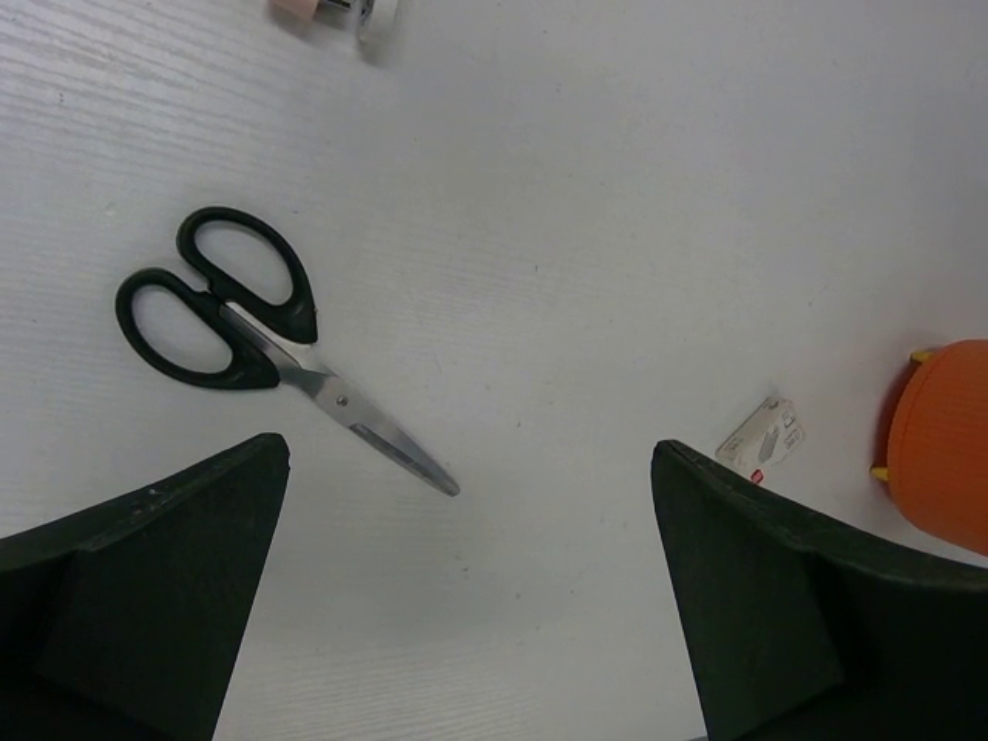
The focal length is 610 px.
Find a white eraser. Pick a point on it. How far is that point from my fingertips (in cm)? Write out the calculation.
Where the fingertips would meet: pixel (465, 448), depth ~ 14.9 cm
White eraser: pixel (769, 436), depth ~ 35.2 cm
Forward = object depth - fingertip depth = 35.2 - 14.9 = 20.3 cm
Right of the fingertips ~ 17.1 cm
Down from the fingertips ~ 1.6 cm
Total distance = sqrt(forward**2 + right**2 + down**2) = sqrt(20.3**2 + 17.1**2 + 1.6**2) = 26.6 cm
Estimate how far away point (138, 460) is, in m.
0.217
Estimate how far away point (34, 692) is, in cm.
6.9
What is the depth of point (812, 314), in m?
0.376
